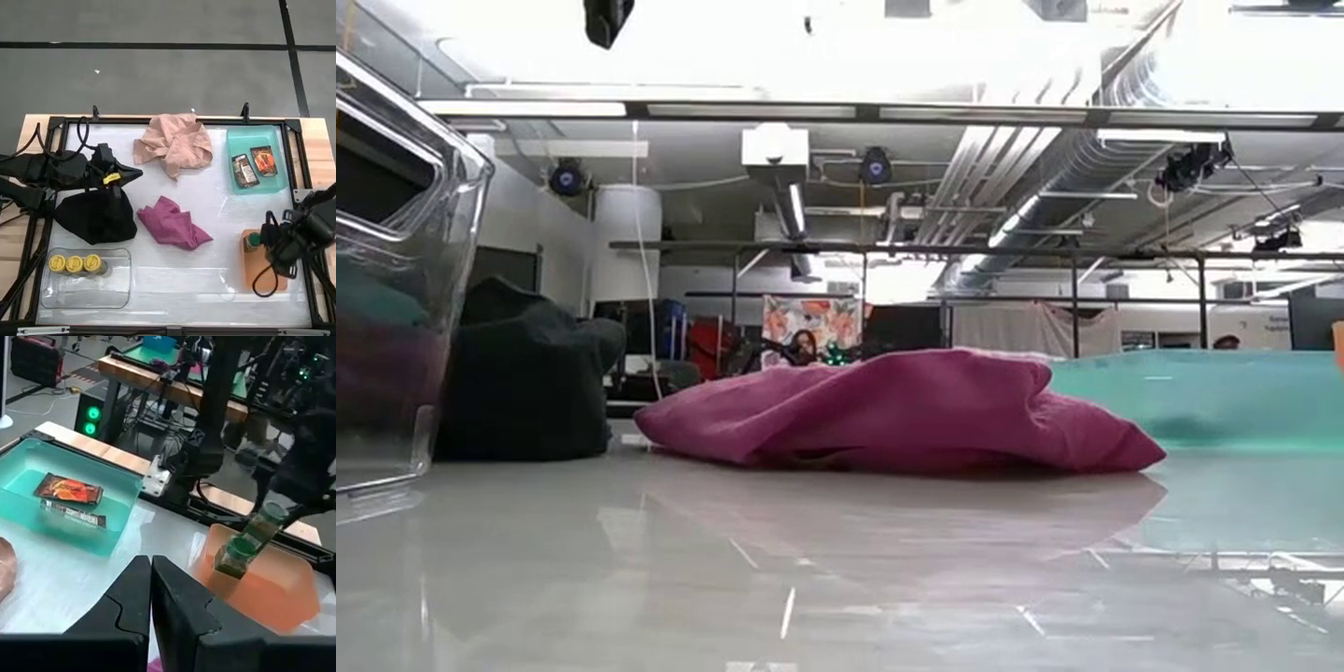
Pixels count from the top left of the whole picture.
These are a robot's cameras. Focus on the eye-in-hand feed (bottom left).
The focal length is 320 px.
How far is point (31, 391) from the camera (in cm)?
326.2
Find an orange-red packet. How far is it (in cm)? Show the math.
Position in the image: (69, 489)
Edges: (40, 484), (101, 495)
Apparent size = sqrt((101 - 40)^2 + (495 - 484)^2) = 62 px
Actual size ≈ 12.5 cm
Distance = focal length * actual size / apparent size = 320 * 12.5 / 62 = 64.5 cm
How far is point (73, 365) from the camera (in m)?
4.280
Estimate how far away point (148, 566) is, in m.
0.095
